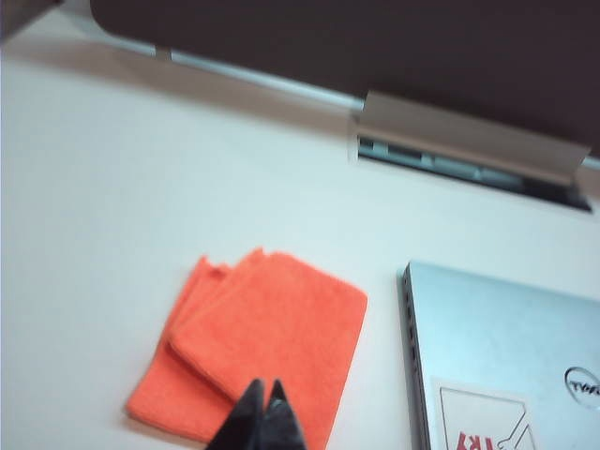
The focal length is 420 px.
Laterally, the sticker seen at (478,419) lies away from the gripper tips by fifteen centimetres right.
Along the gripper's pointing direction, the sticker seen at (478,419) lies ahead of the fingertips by sixteen centimetres.
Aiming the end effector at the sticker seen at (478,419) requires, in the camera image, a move down.
